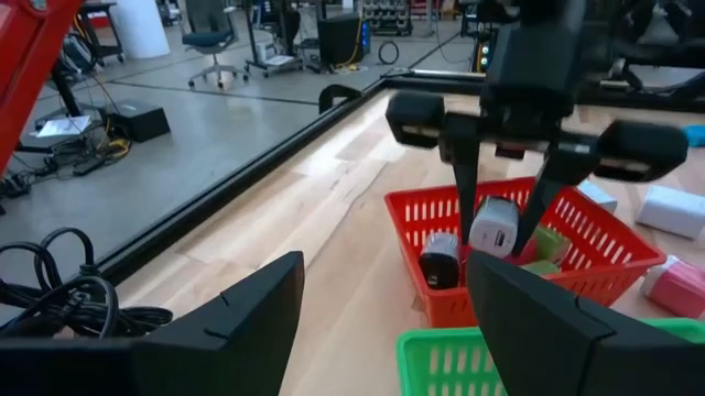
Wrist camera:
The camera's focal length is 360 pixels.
Input: How far past the fingertips, in the pointing direction, is the red basket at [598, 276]? Tell me briefly.
Output: 0.088 metres along the approach axis.
Input: Is the red basket to the gripper's left or to its right? Tell me briefly.
Output: Right!
Input: Homework: in the wrist camera image, how far above or below the gripper axis is the red basket? Tell me briefly.
Output: 0.060 metres down in the tool frame.
